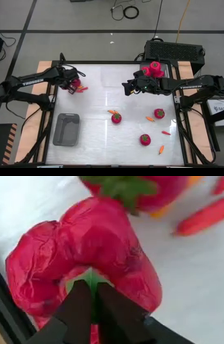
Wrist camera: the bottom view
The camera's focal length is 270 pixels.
- Say the depth of the dented red tomato at (85, 254). Use cm. Answer in a sentence.
- The dented red tomato at (85, 254) sits about 10.6 cm away.
- Where along the depth axis is point (39, 287), counting from the camera? Use cm. Tell me briefly.
- Maybe 10.4 cm.
- How far off is point (106, 298) from whoever took this picture? Use cm. Answer in a sentence.
- I'd say 8.9 cm.
